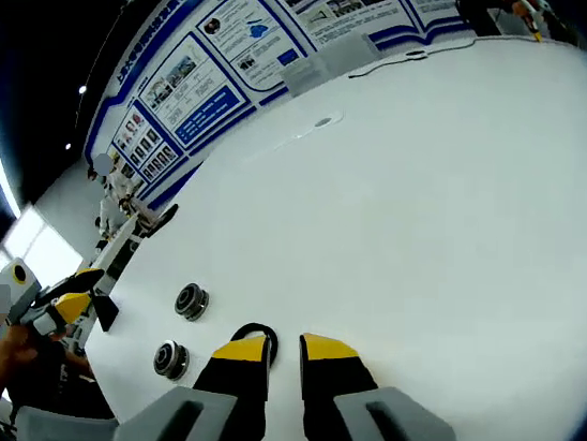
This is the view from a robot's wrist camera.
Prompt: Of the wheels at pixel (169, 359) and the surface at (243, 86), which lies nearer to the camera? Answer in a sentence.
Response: Measured from the camera, the closer of the wheels at pixel (169, 359) and the surface at (243, 86) is the wheels at pixel (169, 359).

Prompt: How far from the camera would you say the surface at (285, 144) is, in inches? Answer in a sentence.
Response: Looking through the camera, the surface at (285, 144) is about 18.7 inches away.

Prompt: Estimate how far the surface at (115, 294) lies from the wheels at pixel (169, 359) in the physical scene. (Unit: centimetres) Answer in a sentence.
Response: The distance separating the wheels at pixel (169, 359) and the surface at (115, 294) is roughly 52.4 centimetres.

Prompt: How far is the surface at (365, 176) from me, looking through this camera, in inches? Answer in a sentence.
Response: In this image, the depth of the surface at (365, 176) is roughly 9.2 inches.

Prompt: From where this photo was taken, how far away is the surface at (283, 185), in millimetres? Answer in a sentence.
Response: The camera is separated from the surface at (283, 185) by 330 millimetres.

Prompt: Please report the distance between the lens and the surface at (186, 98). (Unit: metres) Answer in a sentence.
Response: In this image, the depth of the surface at (186, 98) is roughly 2.050 metres.

